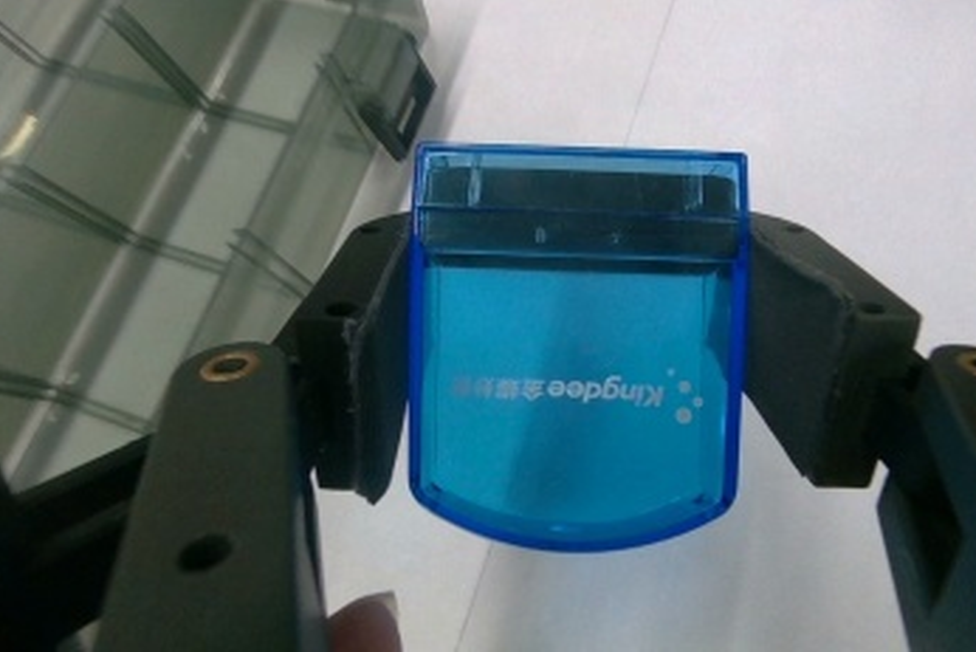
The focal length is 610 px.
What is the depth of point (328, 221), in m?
0.168
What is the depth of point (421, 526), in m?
0.155
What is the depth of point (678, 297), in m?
0.086
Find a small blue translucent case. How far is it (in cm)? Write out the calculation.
Position in the image: (579, 244)
Edge pixels: (572, 549), (583, 151)
Span in the image = sqrt((583 - 572)^2 + (549 - 151)^2) = 398 px
True span ≈ 5.5 cm
Depth = focal length * true span / span in the image = 610 * 5.5 / 398 = 8.4 cm
